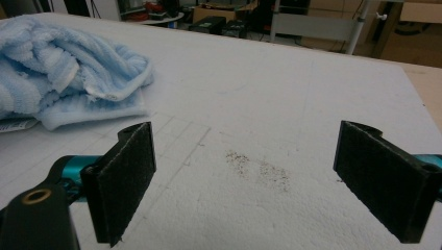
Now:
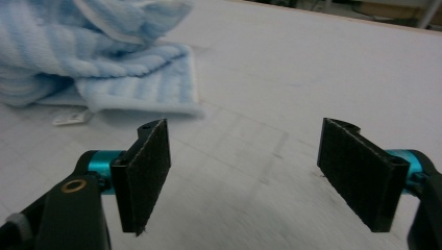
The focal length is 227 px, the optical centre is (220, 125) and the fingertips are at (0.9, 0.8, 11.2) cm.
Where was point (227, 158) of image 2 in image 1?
[157, 149]
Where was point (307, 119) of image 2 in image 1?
[228, 116]
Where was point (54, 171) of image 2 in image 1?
out of view
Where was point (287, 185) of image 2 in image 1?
[205, 165]
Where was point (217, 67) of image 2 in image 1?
[158, 81]
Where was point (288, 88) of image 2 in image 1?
[216, 95]
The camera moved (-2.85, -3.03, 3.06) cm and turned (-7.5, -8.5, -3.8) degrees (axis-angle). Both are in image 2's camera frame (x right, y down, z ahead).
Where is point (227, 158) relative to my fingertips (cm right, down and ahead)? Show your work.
Match in image 1: (157, 149)
Lens distortion: small
Corrected for the turn = (157, 149) rotated by (7.5, 8.5, 3.8) degrees = (192, 116)
Disparity in y = 116 - 158 = -42 px
Pixels from centre = 116 - 125 = -9 px
Depth = (focal length × move down - pixels from centre × move ahead) / disparity = (227 × (-3.03) - (-9) × 3.06) / (-42) = (-687.81 - (-27.54)) / (-42) = -660.27 / (-42) = 15.7 cm
Right of the camera = (x - centre x) × depth / focal length = (227 - 220) × 15.7 / 227 = 0.5 cm
Down from the camera = (y - centre y) × depth / focal length = (158 - 125) × 15.7 / 227 = 2.3 cm
Offset = (right, down, depth) - fingertips = (0.5, 2.3, 15.7) - (0.9, 0.8, 11.2) = (-0.4, 1.5, 4.5) cm
Between the fingers? no
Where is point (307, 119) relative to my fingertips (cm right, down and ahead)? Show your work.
Match in image 1: (228, 116)
Lens distortion: small
Corrected for the turn = (228, 116) rotated by (7.5, 8.5, 3.8) degrees = (264, 87)
Disparity in x = 264 - 307 = -43 px
Pixels from centre = 264 - 220 = 44 px
Depth = (focal length × move right - pixels from centre × move ahead) / disparity = (227 × (-2.85) - 44 × 3.06) / (-43) = (-646.95 - 134.64) / (-43) = -781.59 / (-43) = 18.2 cm
Right of the camera = (x - centre x) × depth / focal length = (307 - 220) × 18.2 / 227 = 7.0 cm
Down from the camera = (y - centre y) × depth / focal length = (119 - 125) × 18.2 / 227 = -0.5 cm
Offset = (right, down, depth) - fingertips = (7.0, -0.5, 18.2) - (0.9, 0.8, 11.2) = (6.1, -1.3, 7.0) cm
Between the fingers? no
